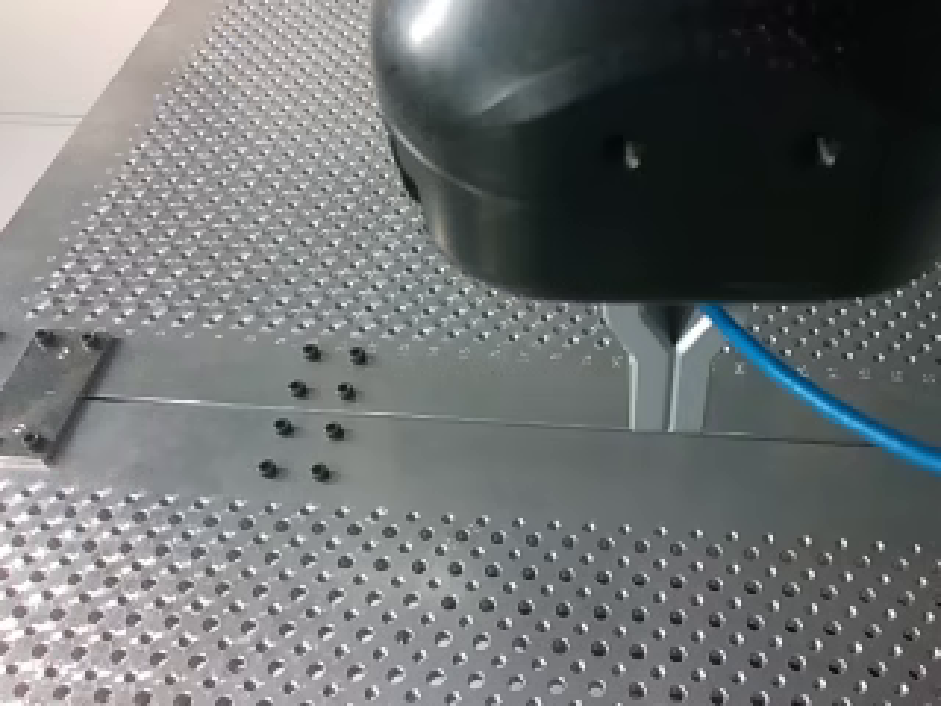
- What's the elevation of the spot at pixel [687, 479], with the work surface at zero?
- approx. 0.0 centimeters
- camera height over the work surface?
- approx. 43.7 centimeters
